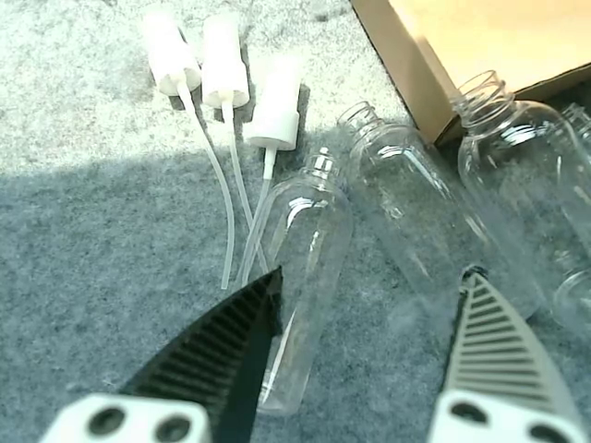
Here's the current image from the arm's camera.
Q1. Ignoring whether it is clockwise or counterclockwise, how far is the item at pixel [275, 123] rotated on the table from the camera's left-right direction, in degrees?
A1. Around 77 deg.

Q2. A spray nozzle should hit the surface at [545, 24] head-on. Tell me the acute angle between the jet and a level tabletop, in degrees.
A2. Around 89 deg.

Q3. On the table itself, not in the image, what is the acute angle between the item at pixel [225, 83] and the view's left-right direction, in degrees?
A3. Around 88 deg.

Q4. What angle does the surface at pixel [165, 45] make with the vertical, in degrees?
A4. Around 57 deg.

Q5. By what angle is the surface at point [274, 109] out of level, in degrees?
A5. Around 10 deg.

